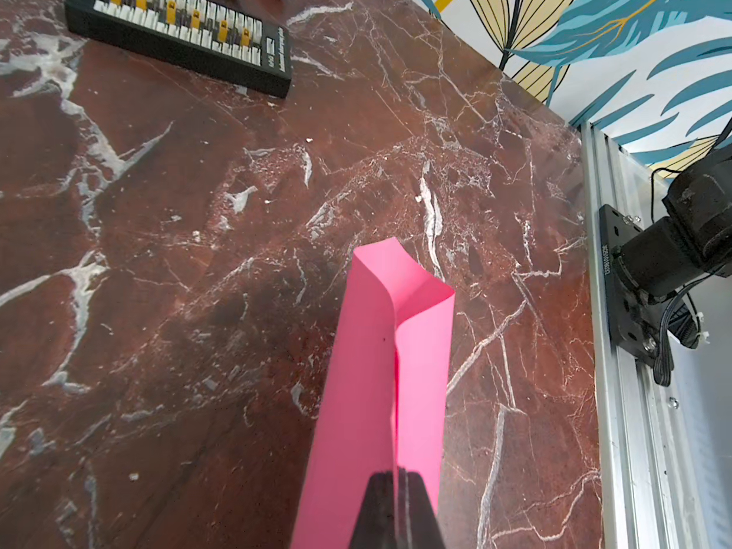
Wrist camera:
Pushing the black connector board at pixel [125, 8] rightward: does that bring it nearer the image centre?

Yes.

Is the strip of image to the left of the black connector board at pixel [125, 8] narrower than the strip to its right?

Yes.

